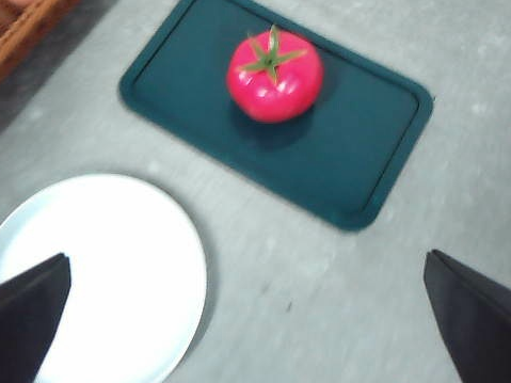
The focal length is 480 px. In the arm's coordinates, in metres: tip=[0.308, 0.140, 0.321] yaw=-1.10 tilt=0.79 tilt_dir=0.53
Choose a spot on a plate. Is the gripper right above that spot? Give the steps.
Plate: pixel (101, 292)
Going straight down, the gripper lands at: (266, 332)
Gap right in the image ≈ -0.134 m
Gap up in the image ≈ 0.030 m
Image right, in the arm's axes = (cos(yaw), sin(yaw)) = (cos(-1.10), sin(-1.10)) = (0.454, -0.891)
Image up, in the arm's axes = (-sin(yaw), cos(yaw)) = (0.891, 0.454)
Move = gap right × image right + gap up × image up = -0.134 × (0.454, -0.891) + 0.030 × (0.891, 0.454) = (-0.034, 0.133) m
Target = tip + move = (0.308, 0.140) + (-0.034, 0.133) = (0.274, 0.273) m
Distance to move = √((-0.034)² + 0.133²) = 0.137 m
Lined up (within 0.02 m)? 0.137 ≥ 0.02, so no
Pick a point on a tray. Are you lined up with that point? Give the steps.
Tray: pixel (367, 164)
Going straight down, the gripper lands at: (266, 332)
Gap right in the image ≈ 0.092 m
Gap up in the image ≈ 0.141 m
Image right, in the arm's axes = (cos(yaw), sin(yaw)) = (cos(-1.10), sin(-1.10)) = (0.454, -0.891)
Image up, in the arm's axes = (-sin(yaw), cos(yaw)) = (0.891, 0.454)
Move = gap right × image right + gap up × image up = 0.092 × (0.454, -0.891) + 0.141 × (0.891, 0.454) = (0.167, -0.018) m
Target = tip + move = (0.308, 0.140) + (0.167, -0.018) = (0.475, 0.122) m
Distance to move = √(0.167² + (-0.018)²) = 0.168 m
Lined up (within 0.02 m)? 0.168 ≥ 0.02, so no
